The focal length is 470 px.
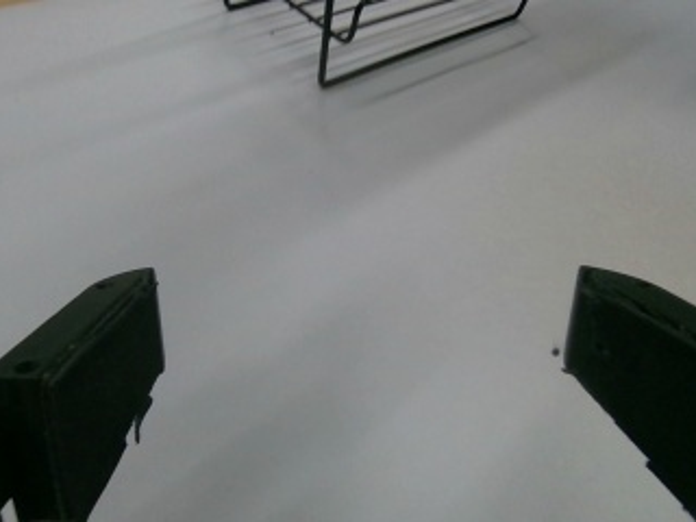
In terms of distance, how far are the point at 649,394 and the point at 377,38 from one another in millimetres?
306

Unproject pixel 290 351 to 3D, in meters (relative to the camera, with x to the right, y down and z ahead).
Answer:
(-0.022, 0.034, 0.178)

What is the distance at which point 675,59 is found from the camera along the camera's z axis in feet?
1.204

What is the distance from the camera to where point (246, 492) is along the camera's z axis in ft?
0.480

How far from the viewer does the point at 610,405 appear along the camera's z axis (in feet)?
0.283

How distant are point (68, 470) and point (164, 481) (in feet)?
0.310

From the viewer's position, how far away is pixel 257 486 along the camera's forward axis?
14.8cm

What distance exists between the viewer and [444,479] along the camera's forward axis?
159 millimetres

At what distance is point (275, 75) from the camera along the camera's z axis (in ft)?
0.929

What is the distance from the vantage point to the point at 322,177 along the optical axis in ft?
0.776

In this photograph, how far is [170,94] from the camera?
25.8 centimetres

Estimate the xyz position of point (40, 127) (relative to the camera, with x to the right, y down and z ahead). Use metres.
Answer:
(-0.157, -0.068, 0.228)

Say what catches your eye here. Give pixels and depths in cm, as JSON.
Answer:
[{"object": "rack", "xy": [396, 33], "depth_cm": 33.5}]

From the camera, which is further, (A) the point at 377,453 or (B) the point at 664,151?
(B) the point at 664,151

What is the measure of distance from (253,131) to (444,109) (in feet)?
0.381

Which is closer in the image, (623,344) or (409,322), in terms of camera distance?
(623,344)

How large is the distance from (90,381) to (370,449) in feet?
0.377

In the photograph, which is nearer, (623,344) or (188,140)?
(623,344)
